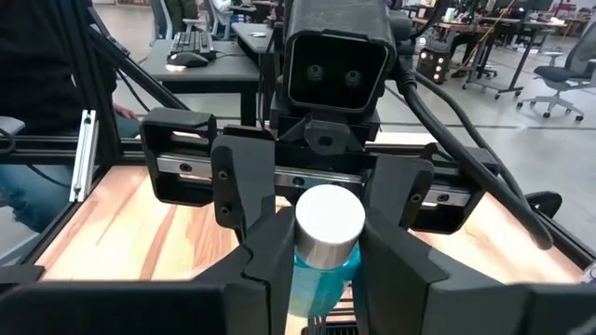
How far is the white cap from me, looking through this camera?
About 9.6 centimeters.
